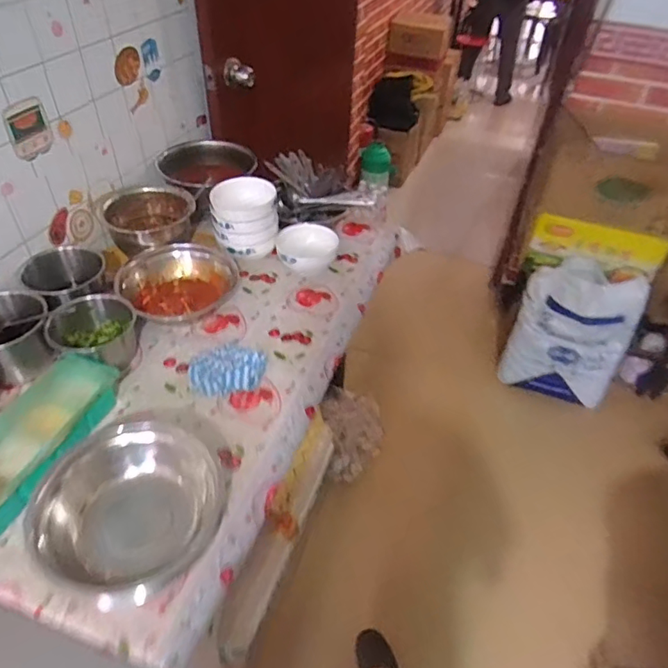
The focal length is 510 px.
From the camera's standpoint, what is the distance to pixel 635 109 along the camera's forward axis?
1.610m

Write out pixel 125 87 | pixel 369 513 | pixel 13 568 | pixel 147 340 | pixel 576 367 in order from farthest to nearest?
pixel 576 367 > pixel 369 513 > pixel 125 87 > pixel 147 340 > pixel 13 568

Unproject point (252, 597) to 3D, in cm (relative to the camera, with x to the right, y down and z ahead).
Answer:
(-17.9, 57.8, 111.8)

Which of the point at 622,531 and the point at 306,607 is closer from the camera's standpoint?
the point at 306,607

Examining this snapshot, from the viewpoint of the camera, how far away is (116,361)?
0.938 metres

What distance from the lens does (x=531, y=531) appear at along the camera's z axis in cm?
167.7

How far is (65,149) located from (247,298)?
18.21 inches

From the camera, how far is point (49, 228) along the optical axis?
104.3 cm

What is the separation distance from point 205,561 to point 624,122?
177.3 centimetres

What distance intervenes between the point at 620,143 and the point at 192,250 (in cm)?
139.7

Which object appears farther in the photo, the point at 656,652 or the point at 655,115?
the point at 655,115

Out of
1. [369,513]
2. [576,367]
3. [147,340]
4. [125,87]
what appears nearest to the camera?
[147,340]

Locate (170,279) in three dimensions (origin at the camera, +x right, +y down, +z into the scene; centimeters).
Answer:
(-36.1, -11.9, 112.4)

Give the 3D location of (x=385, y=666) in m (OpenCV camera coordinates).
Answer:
(0.119, 0.764, 1.174)

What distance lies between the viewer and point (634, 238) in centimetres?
159.2

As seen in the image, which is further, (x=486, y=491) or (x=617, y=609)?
(x=486, y=491)

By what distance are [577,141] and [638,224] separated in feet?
1.159

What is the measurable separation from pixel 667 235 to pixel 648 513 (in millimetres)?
884

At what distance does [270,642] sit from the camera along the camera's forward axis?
4.206 ft

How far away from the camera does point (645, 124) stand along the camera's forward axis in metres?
1.635

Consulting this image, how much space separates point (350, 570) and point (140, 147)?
4.195 feet

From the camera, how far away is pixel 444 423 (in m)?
1.844

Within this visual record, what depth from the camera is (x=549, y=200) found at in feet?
5.520
